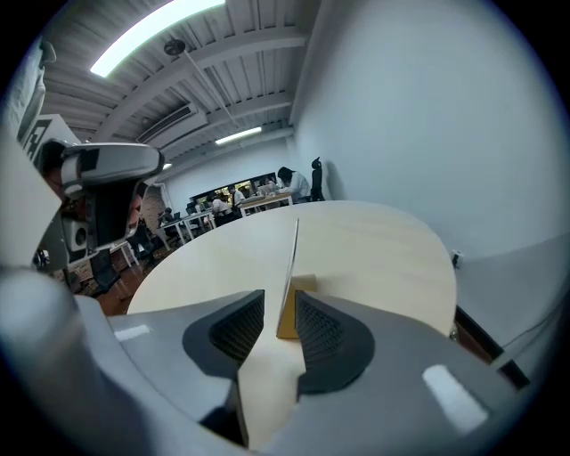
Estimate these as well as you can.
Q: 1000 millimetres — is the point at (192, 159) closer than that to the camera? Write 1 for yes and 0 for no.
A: 0
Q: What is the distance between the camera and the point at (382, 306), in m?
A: 0.144
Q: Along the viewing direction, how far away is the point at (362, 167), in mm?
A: 1180
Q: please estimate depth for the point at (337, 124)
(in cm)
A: 130.0
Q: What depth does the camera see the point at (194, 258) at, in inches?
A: 17.0
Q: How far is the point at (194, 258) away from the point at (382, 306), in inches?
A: 21.4
